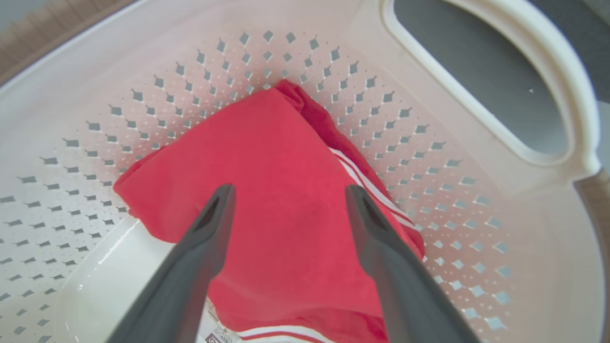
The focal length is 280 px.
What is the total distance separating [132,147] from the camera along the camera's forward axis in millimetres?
176

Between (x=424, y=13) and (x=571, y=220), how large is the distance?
0.808 feet

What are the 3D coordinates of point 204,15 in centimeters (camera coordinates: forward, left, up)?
(13.2, 4.9, 7.7)

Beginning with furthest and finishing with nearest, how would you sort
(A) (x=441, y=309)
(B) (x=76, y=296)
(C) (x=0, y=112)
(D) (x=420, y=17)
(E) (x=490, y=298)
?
(D) (x=420, y=17) > (B) (x=76, y=296) > (E) (x=490, y=298) > (C) (x=0, y=112) > (A) (x=441, y=309)

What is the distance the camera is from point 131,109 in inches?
5.96

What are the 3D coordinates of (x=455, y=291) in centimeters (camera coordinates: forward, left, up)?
(16.2, -8.9, -7.1)

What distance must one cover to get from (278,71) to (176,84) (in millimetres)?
63

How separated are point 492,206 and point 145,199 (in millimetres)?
196

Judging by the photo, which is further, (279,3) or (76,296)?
(76,296)

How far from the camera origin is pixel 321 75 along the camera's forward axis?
6.47 inches

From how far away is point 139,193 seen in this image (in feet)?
0.560

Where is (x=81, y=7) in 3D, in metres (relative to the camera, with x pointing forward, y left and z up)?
(0.099, 0.085, 0.063)

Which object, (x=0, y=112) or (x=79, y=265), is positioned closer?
(x=0, y=112)

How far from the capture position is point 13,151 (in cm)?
11.6

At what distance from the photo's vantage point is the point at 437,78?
12.2 centimetres

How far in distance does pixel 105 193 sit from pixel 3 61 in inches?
4.66

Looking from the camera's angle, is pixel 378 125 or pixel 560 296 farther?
pixel 378 125

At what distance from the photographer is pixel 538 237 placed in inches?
4.82

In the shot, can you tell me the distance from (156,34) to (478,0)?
0.434 ft

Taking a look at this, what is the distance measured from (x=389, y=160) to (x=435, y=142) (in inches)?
1.46

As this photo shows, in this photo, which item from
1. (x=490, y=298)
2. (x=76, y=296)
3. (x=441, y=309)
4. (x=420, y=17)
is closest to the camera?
(x=441, y=309)

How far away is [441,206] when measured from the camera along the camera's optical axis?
0.166m

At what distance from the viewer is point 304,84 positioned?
17.9cm
